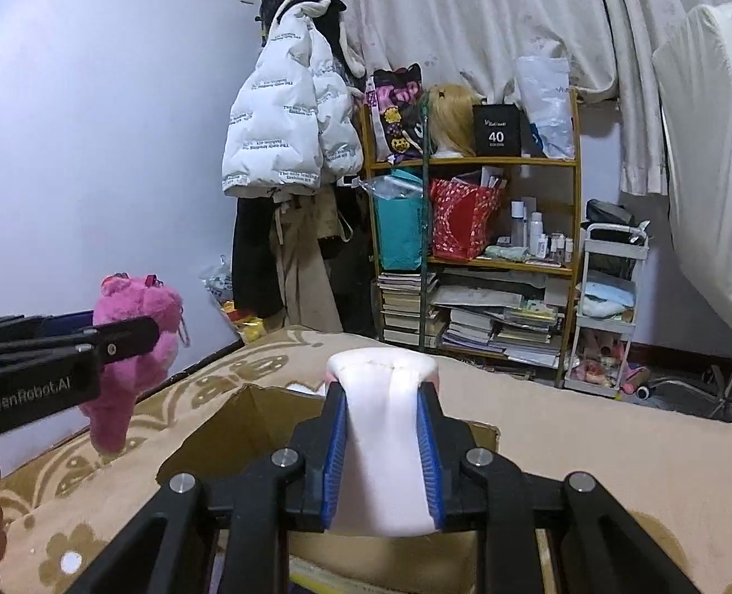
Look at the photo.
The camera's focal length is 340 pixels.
What distance is there between the spot at pixel (466, 280) and the spot at pixel (395, 522)?
A: 63.6 cm B: 108.6 cm
B
what is distance of the spot at pixel (466, 280) to the camera
A: 64.4 cm B: 111.9 cm
B
What's the camera's distance to the spot at pixel (412, 378)?
A: 20.1 cm B: 37.6 cm C: 10.7 cm
C
